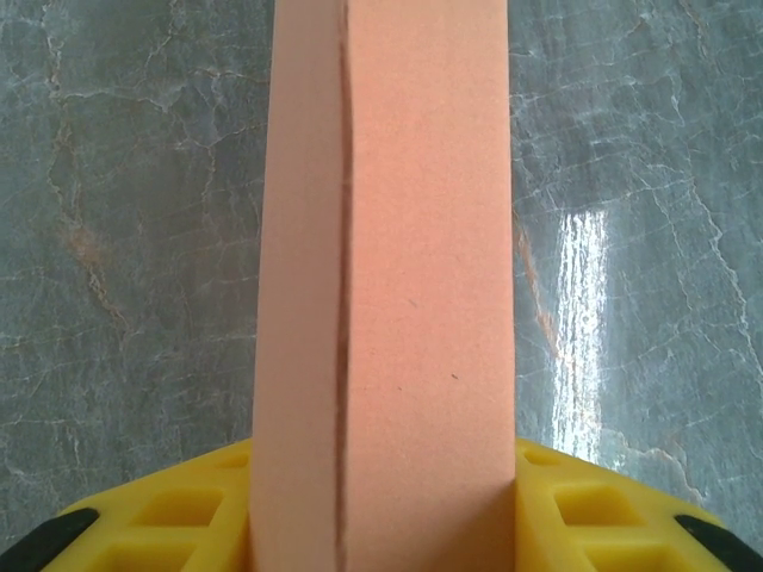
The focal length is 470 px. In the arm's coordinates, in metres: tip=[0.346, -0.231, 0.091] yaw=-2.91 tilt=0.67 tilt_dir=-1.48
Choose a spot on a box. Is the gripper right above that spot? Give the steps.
Box: at (382, 274)
Where the gripper would land: (381, 460)
Offset right in the image: about -0.004 m
Offset up in the image: about 0.029 m
Image right, in the arm's axes = (cos(yaw), sin(yaw)) = (cos(-2.91), sin(-2.91)) = (-0.973, -0.230)
Image up, in the arm's axes = (-sin(yaw), cos(yaw)) = (0.230, -0.973)
Move = offset right * image right + offset up * image up = -0.004 * (-0.973, -0.230) + 0.029 * (0.230, -0.973) = (0.011, -0.027) m
New position = tip + move = (0.346, -0.231) + (0.011, -0.027) = (0.357, -0.258) m
Length of the move = sqrt(0.011^2 + (-0.027)^2) = 0.029 m
Lined up (within 0.02 m)? 0.029 >= 0.02, so no
